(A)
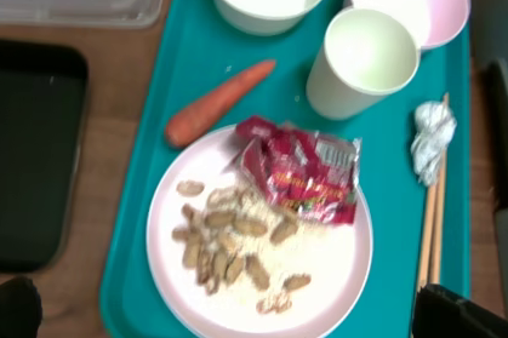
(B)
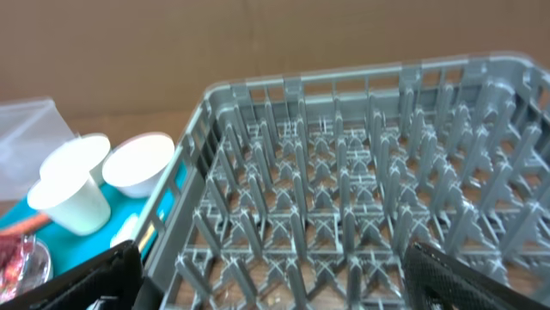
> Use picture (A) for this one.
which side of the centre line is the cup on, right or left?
right
